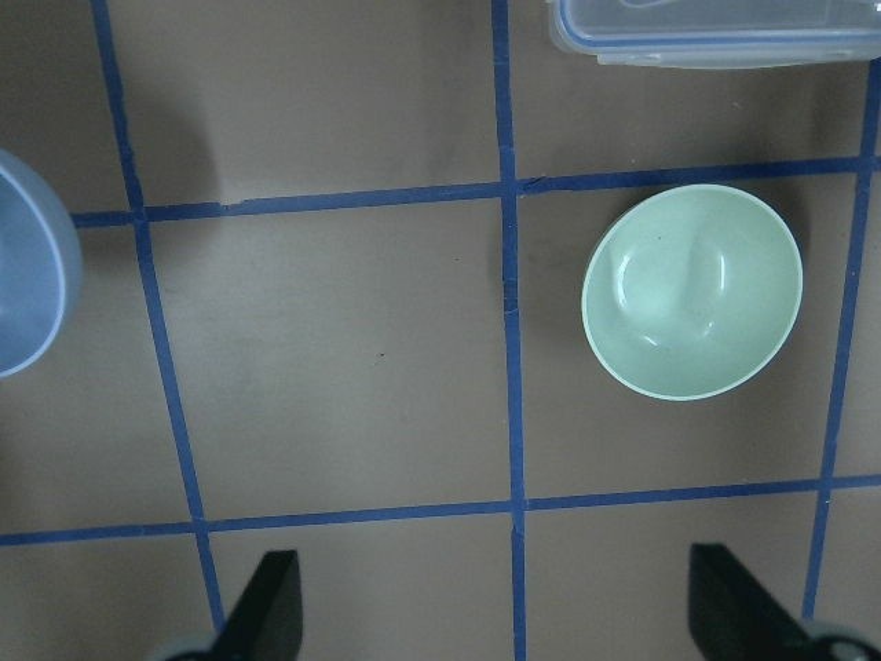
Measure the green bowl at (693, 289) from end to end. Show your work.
True size ≈ 13.3 cm
Endpoints: (594, 348), (791, 235)
Size in the image = sqrt((791 - 594)^2 + (348 - 235)^2) = 227 px
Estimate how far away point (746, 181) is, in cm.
42.4
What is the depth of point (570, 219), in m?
0.430
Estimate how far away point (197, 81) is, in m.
0.400
